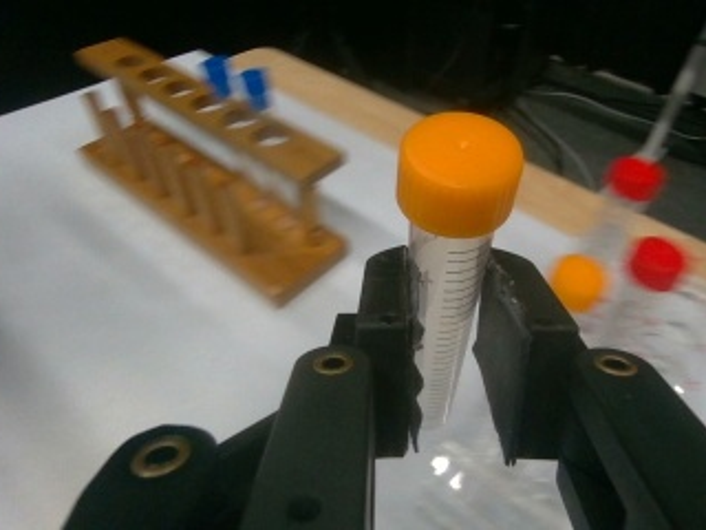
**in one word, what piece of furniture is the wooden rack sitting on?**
table

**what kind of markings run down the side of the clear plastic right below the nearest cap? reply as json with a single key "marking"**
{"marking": "graduation lines"}

**What distance is there between the orange-capped tube near [455, 237] and the point at [109, 449], in cm?**
Roughly 25.0cm in a straight line.

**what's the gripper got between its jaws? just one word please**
tube

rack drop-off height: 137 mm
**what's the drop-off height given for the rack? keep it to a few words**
137 mm

